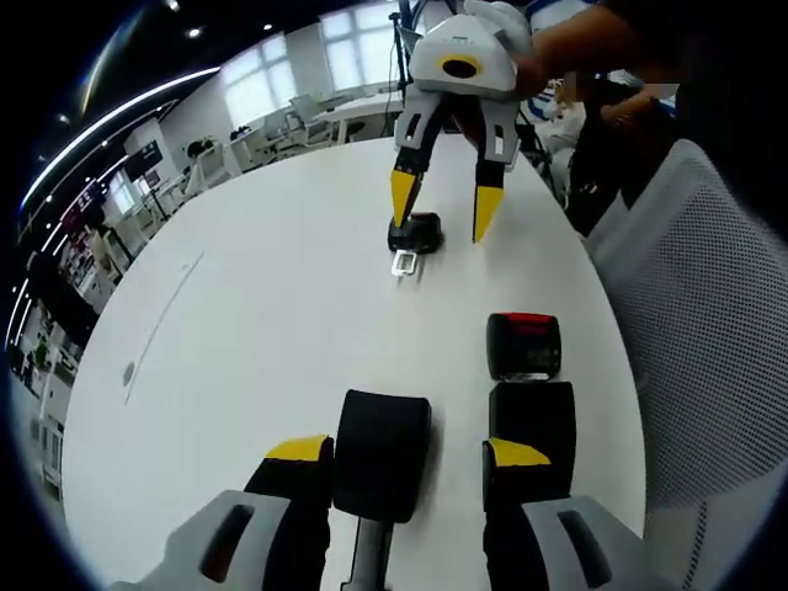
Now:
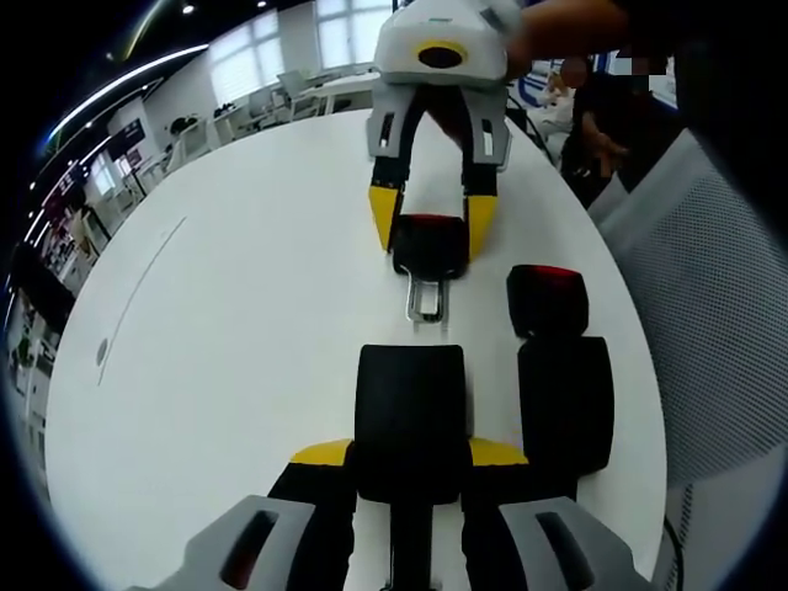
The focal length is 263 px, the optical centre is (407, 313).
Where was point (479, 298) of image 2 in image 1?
[463, 341]
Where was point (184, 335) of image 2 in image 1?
[206, 366]
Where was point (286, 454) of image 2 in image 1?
hidden
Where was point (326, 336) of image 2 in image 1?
[327, 375]
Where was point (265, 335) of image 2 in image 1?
[276, 371]
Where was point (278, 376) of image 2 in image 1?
[287, 407]
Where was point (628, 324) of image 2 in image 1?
[614, 359]
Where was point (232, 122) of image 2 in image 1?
[248, 145]
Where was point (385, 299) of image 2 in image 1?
[379, 343]
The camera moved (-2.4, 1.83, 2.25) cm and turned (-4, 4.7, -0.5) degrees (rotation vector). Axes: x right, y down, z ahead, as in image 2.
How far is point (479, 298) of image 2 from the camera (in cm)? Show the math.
Match in image 1: (463, 341)
Lens distortion: small
With the camera's turn undone = (463, 341) rotated by (4, -4.7, 0.5) degrees = (440, 323)
Disparity in x = 440 − 479 = -39 px
Pixels from centre = 440 − 407 = 33 px
Depth = (focal length × move right − pixels from centre × move ahead) / disparity = (263 × (-2.4) − 33 × 2.25) / (-39) = (-631.2 − 74.25) / (-39) = -705.45 / (-39) = 18.1 cm
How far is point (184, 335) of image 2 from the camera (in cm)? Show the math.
Match in image 1: (206, 366)
Lens distortion: too large to triangulate
Depth ≈ 16.9 cm
